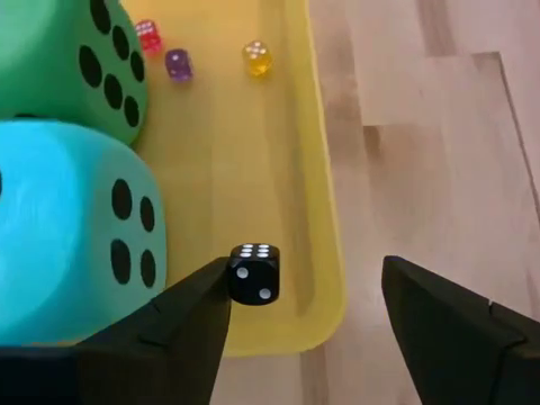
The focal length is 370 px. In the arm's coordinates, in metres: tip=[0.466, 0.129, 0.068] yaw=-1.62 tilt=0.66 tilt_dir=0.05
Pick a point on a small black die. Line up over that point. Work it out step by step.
Small black die: at (254, 273)
Spot straight below the gripper: (309, 290)
Error right in the picture ≈ -0.015 m
Error up in the picture ≈ -0.003 m
Picture right, in the arm's axes = (cos(yaw), sin(yaw)) = (cos(-1.62), sin(-1.62)) = (-0.049, -0.999)
Picture up, in the arm's axes = (-sin(yaw), cos(yaw)) = (0.999, -0.049)
Move = error right · picture right + error up · picture up = -0.015 · (-0.049, -0.999) + (-0.003) · (0.999, -0.049) = (-0.002, 0.015) m
Target = tip + move = (0.466, 0.129) + (-0.002, 0.015) = (0.464, 0.144) m
Length of the move = √((-0.002)² + 0.015²) = 0.015 m
Lined up before moving (within 0.02 m)? 0.015 < 0.02, so yes
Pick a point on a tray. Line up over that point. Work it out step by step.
Tray: at (232, 146)
Spot straight below the gripper: (309, 290)
Error right in the picture ≈ -0.042 m
Error up in the picture ≈ 0.081 m
Picture right, in the arm's axes = (cos(yaw), sin(yaw)) = (cos(-1.62), sin(-1.62)) = (-0.049, -0.999)
Picture up, in the arm's axes = (-sin(yaw), cos(yaw)) = (0.999, -0.049)
Move = error right · picture right + error up · picture up = -0.042 · (-0.049, -0.999) + 0.081 · (0.999, -0.049) = (0.083, 0.038) m
Target = tip + move = (0.466, 0.129) + (0.083, 0.038) = (0.549, 0.167) m
Length of the move = √(0.083² + 0.038²) = 0.091 m
Lined up before moving (within 0.02 m)? 0.091 ≥ 0.02, so no
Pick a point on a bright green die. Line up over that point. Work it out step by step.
Bright green die: at (34, 57)
Spot straight below the gripper: (309, 290)
Error right in the picture ≈ -0.106 m
Error up in the picture ≈ 0.084 m
Picture right, in the arm's axes = (cos(yaw), sin(yaw)) = (cos(-1.62), sin(-1.62)) = (-0.049, -0.999)
Picture up, in the arm's axes = (-sin(yaw), cos(yaw)) = (0.999, -0.049)
Move = error right · picture right + error up · picture up = -0.106 · (-0.049, -0.999) + 0.084 · (0.999, -0.049) = (0.089, 0.102) m
Target = tip + move = (0.466, 0.129) + (0.089, 0.102) = (0.555, 0.231) m
Length of the move = √(0.089² + 0.102²) = 0.135 m
Lined up before moving (within 0.02 m)? 0.135 ≥ 0.02, so no
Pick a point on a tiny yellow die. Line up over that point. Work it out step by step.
Tiny yellow die: at (257, 54)
Spot straight below the gripper: (309, 290)
Error right in the picture ≈ -0.028 m
Error up in the picture ≈ 0.136 m
Picture right, in the arm's axes = (cos(yaw), sin(yaw)) = (cos(-1.62), sin(-1.62)) = (-0.049, -0.999)
Picture up, in the arm's axes = (-sin(yaw), cos(yaw)) = (0.999, -0.049)
Move = error right · picture right + error up · picture up = -0.028 · (-0.049, -0.999) + 0.136 · (0.999, -0.049) = (0.137, 0.021) m
Target = tip + move = (0.466, 0.129) + (0.137, 0.021) = (0.603, 0.150) m
Length of the move = √(0.137² + 0.021²) = 0.139 m
Lined up before moving (within 0.02 m)? 0.139 ≥ 0.02, so no
